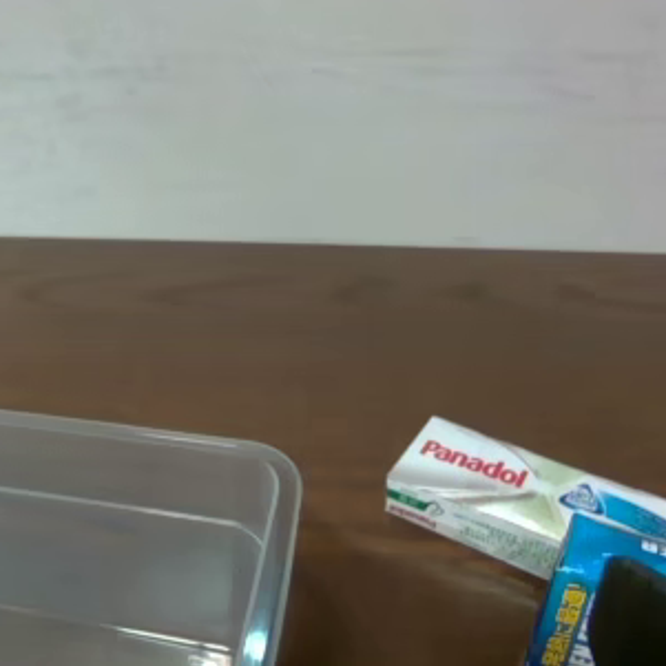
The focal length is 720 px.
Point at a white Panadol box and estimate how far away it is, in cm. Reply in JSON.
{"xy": [485, 492], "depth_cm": 31.5}
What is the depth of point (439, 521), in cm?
32.4
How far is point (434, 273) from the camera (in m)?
0.569
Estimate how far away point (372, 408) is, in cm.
41.8
